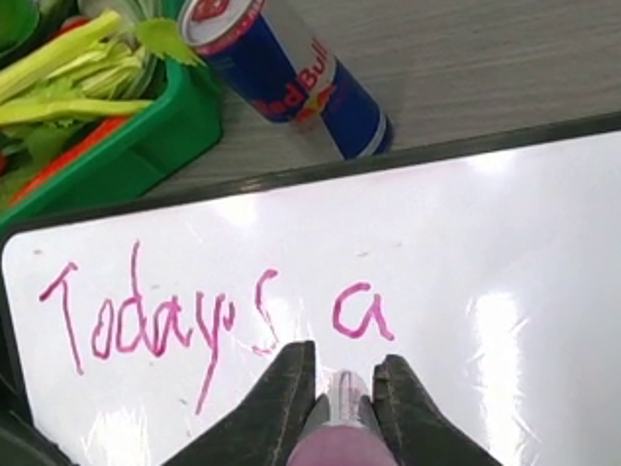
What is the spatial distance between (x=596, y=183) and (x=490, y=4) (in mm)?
273

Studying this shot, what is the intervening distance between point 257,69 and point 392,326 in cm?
18.0

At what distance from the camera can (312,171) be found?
10.61 inches

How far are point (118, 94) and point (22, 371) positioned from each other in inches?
10.73

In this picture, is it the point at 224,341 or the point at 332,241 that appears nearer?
the point at 332,241

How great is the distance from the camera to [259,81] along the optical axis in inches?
15.57

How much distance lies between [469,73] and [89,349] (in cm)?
26.6

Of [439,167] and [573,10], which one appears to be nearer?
[439,167]

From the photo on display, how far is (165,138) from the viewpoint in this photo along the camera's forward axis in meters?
0.540

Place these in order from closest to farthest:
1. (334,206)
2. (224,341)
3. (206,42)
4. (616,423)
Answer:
(616,423) < (334,206) < (224,341) < (206,42)

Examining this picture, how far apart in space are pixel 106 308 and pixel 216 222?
67 mm

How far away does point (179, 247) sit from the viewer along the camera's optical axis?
299 mm

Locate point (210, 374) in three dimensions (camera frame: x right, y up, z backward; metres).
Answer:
(-0.038, -0.055, -0.298)

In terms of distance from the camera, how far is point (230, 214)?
0.287 metres

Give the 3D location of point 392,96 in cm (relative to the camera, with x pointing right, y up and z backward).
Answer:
(5.2, 8.4, -48.1)

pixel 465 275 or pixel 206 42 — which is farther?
pixel 206 42

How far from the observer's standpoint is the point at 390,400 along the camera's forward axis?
4.47 inches

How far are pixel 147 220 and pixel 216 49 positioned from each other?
11.3 cm

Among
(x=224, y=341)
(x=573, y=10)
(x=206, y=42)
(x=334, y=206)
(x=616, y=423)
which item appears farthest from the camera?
(x=573, y=10)

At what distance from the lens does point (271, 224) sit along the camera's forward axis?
27.9 centimetres

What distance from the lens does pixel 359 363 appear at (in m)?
0.267

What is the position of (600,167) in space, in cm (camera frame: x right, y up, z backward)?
(8.6, 2.0, -22.4)

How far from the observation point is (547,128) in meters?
0.232
